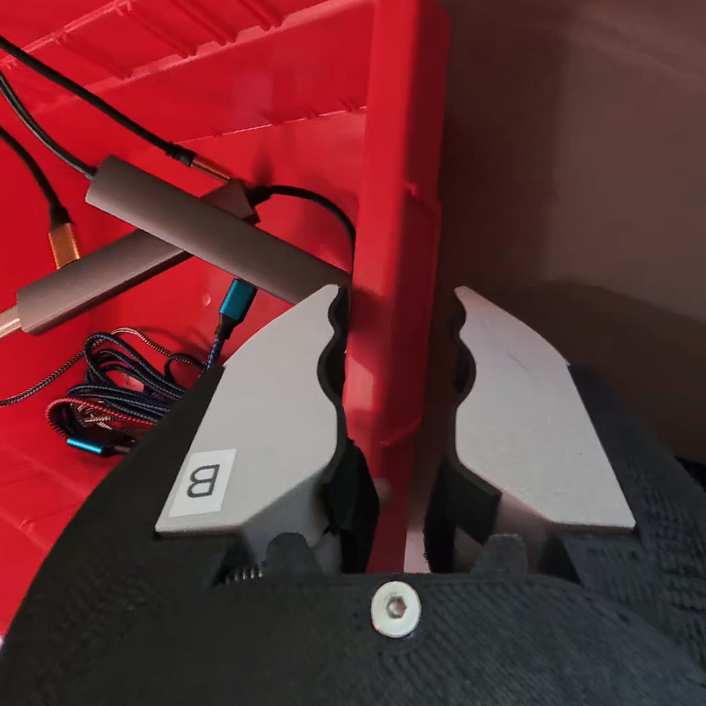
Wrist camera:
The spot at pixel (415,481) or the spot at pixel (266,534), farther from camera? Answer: The spot at pixel (415,481)
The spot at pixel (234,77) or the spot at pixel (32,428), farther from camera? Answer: The spot at pixel (32,428)
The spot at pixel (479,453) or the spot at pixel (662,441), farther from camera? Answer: The spot at pixel (662,441)
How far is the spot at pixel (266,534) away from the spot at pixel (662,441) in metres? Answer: 0.124 metres
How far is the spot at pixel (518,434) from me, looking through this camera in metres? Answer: 0.075 metres
